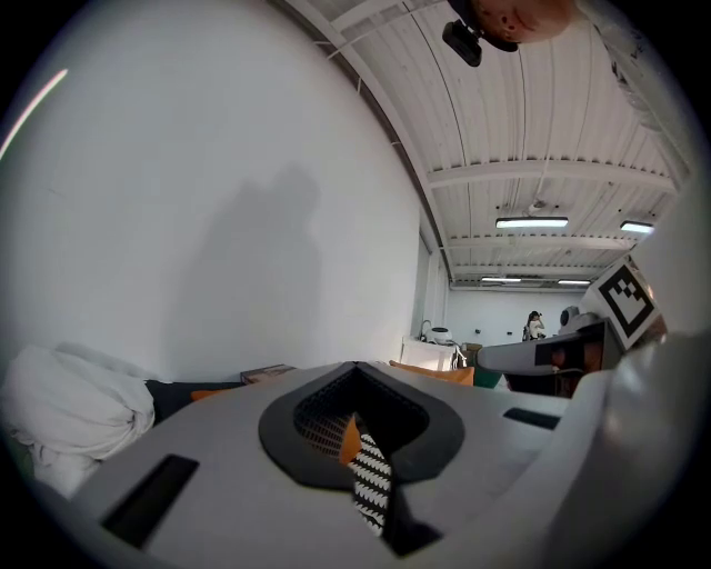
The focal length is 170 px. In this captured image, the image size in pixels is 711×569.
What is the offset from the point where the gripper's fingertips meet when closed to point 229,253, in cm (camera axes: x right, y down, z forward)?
(-38.6, -14.4, 32.9)

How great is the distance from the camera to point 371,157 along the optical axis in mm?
1117

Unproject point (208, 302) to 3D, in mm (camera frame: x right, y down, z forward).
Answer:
(-416, 55, 390)

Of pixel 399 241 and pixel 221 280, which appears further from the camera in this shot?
pixel 399 241

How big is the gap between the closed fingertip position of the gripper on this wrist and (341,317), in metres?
0.775

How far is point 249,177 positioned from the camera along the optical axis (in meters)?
0.463

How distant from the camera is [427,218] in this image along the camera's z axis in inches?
100.00

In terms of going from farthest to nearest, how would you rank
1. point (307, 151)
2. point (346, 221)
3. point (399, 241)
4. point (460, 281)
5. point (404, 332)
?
point (460, 281), point (404, 332), point (399, 241), point (346, 221), point (307, 151)

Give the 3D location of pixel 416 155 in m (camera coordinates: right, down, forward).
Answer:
(0.674, -1.404, 1.507)

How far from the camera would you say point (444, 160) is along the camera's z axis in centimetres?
165.5

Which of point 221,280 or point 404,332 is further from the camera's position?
point 404,332

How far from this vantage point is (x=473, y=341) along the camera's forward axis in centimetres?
498.5

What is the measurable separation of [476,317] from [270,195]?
666.9 cm

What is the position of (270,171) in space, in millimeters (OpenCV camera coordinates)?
(-312, -420, 523)

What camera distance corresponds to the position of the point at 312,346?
0.712m

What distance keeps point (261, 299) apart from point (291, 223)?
1.016 feet

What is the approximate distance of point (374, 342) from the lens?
117.5 cm

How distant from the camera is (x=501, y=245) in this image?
284.5cm

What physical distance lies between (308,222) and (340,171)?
41.6 centimetres

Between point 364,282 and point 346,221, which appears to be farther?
point 364,282

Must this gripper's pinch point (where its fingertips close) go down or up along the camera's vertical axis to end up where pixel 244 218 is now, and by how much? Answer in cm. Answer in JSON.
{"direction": "up", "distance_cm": 26.6}

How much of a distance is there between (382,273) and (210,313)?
3.516 ft

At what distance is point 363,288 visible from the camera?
3.404ft

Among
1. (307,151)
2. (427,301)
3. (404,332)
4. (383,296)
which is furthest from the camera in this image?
(427,301)

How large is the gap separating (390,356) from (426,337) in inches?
20.72

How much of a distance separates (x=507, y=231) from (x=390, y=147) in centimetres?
289.4

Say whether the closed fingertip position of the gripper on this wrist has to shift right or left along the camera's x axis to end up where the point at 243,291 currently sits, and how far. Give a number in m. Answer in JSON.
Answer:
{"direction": "left", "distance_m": 0.359}
